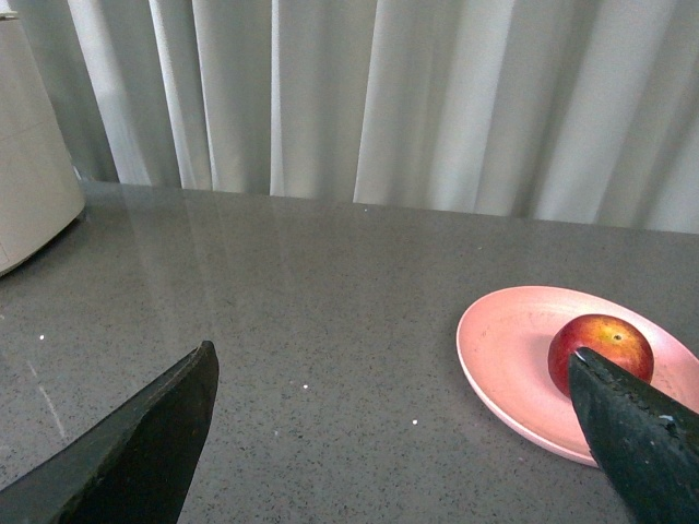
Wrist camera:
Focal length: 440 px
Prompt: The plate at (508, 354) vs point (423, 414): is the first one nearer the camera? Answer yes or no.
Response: No.

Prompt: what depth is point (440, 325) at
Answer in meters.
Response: Around 0.485 m.

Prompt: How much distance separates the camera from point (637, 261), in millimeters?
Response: It's about 611 mm away.

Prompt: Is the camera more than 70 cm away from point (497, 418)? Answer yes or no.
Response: No.

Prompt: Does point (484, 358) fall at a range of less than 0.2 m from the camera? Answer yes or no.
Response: No.

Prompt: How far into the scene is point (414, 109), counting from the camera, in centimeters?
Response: Maybe 67.3 cm.

